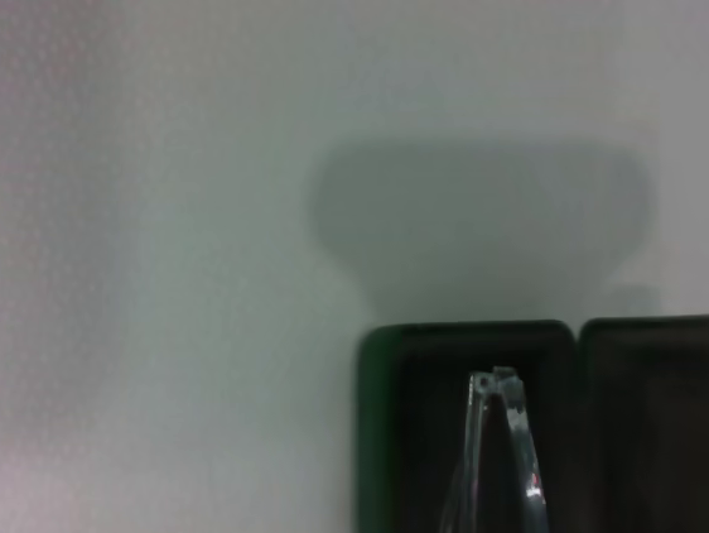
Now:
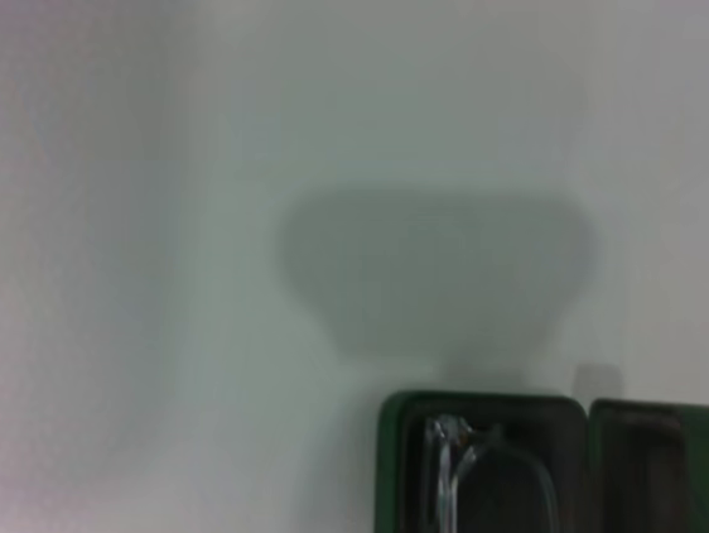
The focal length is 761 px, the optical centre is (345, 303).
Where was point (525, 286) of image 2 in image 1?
[499, 207]
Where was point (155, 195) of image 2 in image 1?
[75, 122]
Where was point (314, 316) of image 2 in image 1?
[263, 249]
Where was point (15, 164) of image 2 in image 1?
out of view
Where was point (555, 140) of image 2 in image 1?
[528, 45]
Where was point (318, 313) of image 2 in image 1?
[267, 247]
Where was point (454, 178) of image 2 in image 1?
[415, 92]
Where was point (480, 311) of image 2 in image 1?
[448, 237]
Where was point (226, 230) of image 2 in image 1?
[158, 159]
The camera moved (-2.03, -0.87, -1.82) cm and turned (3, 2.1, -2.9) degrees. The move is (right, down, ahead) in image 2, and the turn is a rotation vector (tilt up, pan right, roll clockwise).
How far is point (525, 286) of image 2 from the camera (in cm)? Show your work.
Match in image 1: (499, 207)
Lens distortion: small
With the camera's turn undone = (499, 207) rotated by (-3, -2.1, 2.9) degrees = (473, 255)
Disparity in x = 473 − 525 = -52 px
Pixels from centre = 473 − 345 = 128 px
Depth = (focal length × move right − pixels from centre × move ahead) ÷ disparity = (761 × (-2.03) − 128 × (-1.82)) ÷ (-52) = (-1544.83 − (-232.96)) ÷ (-52) = -1311.87 ÷ (-52) = 25.2 cm
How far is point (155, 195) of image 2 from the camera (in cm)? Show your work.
Match in image 1: (75, 122)
Lens distortion: small
With the camera's turn undone = (75, 122) rotated by (-3, -2.1, 2.9) degrees = (55, 147)
Disparity in x = 55 − 155 = -100 px
Pixels from centre = 55 − 345 = -290 px
Depth = (focal length × move right − pixels from centre × move ahead) ÷ disparity = (761 × (-2.03) − (-290) × (-1.82)) ÷ (-100) = (-1544.83 − 527.8) ÷ (-100) = -2072.63 ÷ (-100) = 20.7 cm
